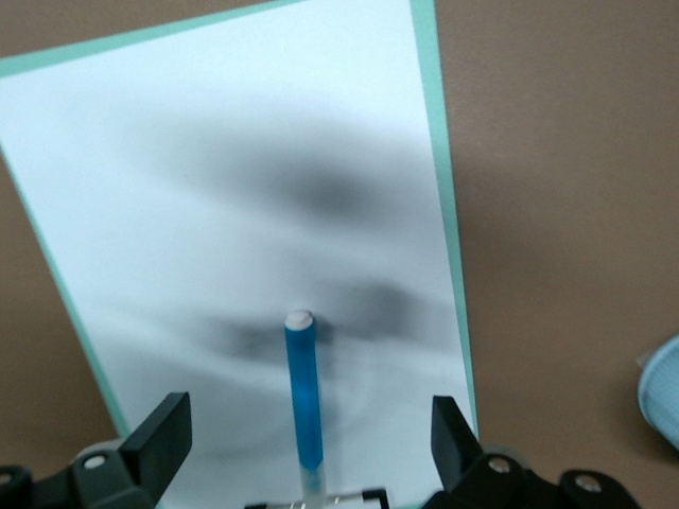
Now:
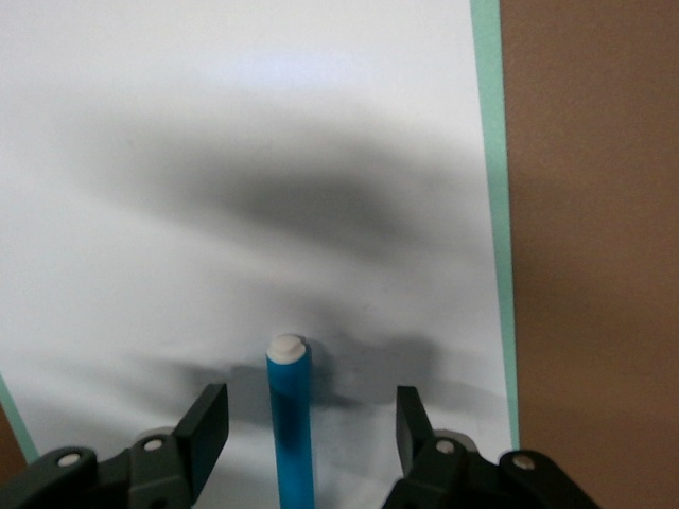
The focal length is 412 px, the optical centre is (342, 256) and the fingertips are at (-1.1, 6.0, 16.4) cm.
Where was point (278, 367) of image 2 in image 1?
[292, 332]
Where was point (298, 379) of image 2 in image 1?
[307, 338]
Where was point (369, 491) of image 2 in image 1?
[361, 407]
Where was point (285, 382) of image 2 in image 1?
[298, 341]
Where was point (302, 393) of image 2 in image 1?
[310, 344]
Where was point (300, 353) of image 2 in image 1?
[309, 323]
